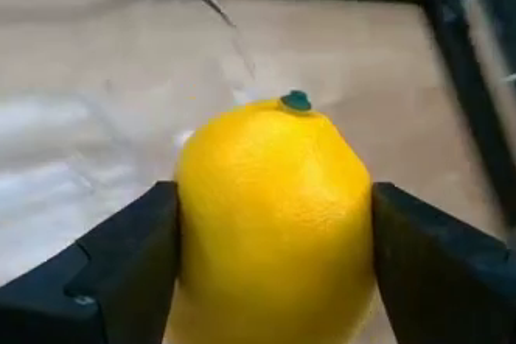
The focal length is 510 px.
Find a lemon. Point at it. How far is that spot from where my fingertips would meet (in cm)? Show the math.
Where the fingertips would meet: at (271, 211), depth ≈ 11.0 cm
Lemon: at (274, 287), depth ≈ 9.1 cm
Ahead = object depth - fingertip depth = 9.1 - 11.0 = -1.9 cm
Right of the fingertips ≈ -0.1 cm
Down from the fingertips ≈ 1.1 cm
Straight-line distance = sqrt(ahead^2 + right^2 + down^2) = sqrt((-1.9)^2 + (-0.1)^2 + 1.1^2) = 2.2 cm
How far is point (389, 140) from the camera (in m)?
0.480
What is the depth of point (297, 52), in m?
0.434
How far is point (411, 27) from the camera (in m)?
0.581
